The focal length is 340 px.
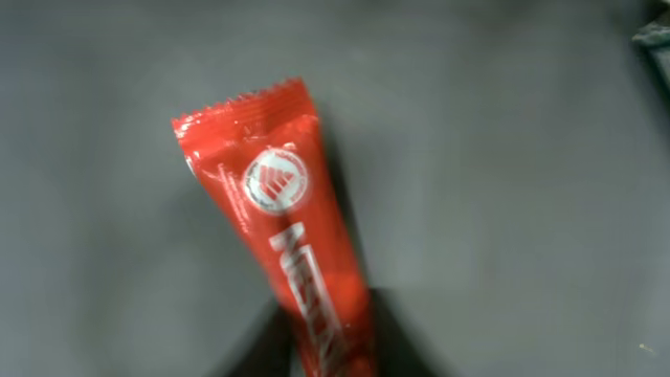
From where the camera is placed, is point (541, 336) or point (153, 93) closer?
point (153, 93)

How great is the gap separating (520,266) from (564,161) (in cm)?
3.3

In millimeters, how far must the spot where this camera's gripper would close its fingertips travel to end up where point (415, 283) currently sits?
26

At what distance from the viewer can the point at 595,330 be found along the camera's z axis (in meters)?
0.108

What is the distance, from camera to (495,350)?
0.347 feet

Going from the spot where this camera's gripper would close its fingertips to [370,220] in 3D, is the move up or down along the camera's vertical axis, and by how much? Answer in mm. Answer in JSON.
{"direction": "up", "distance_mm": 25}

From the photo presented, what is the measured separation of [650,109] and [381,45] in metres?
0.081

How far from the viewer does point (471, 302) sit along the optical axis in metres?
0.103

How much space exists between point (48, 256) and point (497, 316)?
13.0 centimetres

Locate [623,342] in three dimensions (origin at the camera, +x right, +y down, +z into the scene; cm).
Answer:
(9.4, 5.0, 10.9)

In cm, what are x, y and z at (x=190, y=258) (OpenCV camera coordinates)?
(-4.0, 1.9, 9.4)

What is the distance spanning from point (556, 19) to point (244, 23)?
3.25 inches

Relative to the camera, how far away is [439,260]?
0.099 meters

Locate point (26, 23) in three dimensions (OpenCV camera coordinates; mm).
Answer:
(-75, -40, 82)

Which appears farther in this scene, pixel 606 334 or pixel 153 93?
pixel 606 334

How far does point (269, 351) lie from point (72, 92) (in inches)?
3.15

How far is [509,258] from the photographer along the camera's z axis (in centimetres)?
10.1

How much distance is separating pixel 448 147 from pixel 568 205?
4.2 centimetres

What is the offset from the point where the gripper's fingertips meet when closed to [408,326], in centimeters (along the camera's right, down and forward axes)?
(2.3, 0.7, 0.7)

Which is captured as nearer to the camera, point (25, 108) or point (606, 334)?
point (25, 108)

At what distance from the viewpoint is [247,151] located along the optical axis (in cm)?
7.5

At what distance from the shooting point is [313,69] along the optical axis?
0.088 m

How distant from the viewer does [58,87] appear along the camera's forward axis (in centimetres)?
8.5

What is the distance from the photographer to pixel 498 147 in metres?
0.095

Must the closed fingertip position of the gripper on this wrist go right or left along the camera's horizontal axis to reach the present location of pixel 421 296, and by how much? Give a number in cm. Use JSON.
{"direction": "right", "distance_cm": 2.6}
